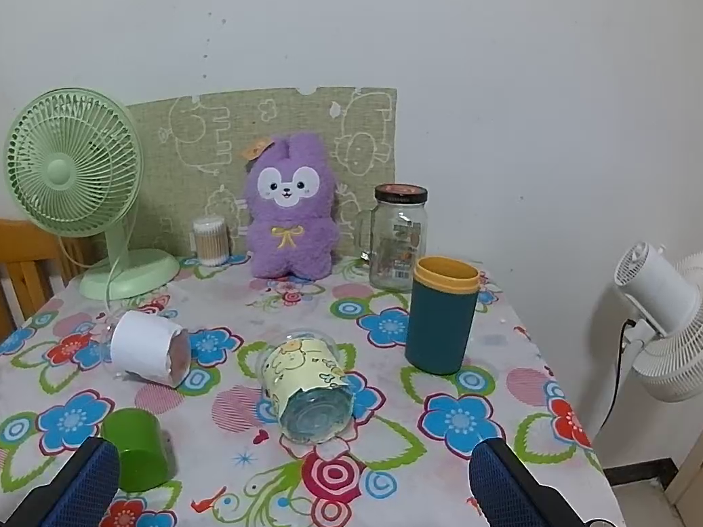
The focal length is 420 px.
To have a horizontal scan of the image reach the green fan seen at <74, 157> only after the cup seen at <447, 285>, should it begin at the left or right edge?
right

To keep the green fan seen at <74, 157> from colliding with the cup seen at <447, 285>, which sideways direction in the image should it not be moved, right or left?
right

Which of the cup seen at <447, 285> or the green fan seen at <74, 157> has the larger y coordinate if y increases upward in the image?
the green fan

